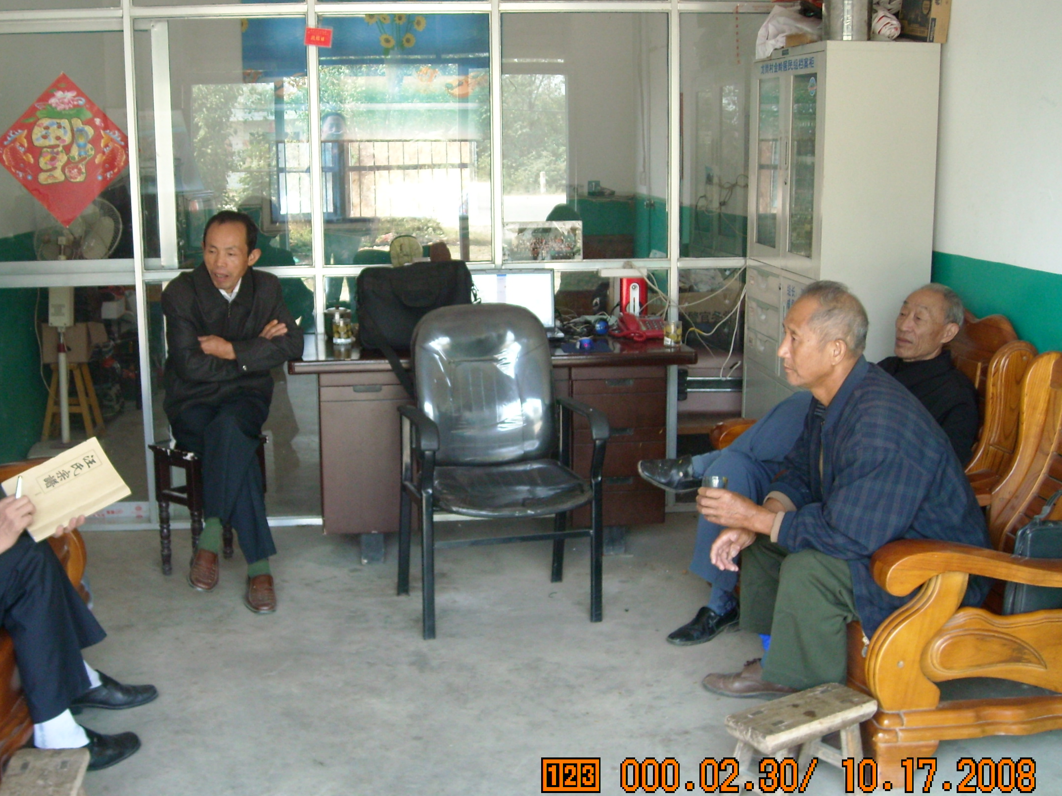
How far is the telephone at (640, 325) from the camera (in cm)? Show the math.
Edge pixels: (611, 330), (663, 338)
Real size parallel to the image plane ≈ 20.0 cm
Size in the image = √((663 − 611)² + (338 − 330)²) = 53 px
Focal length ≈ 1300 px
Depth = focal length × real size / size in the image = 1300 × 20.0 / 53 = 490.6 cm
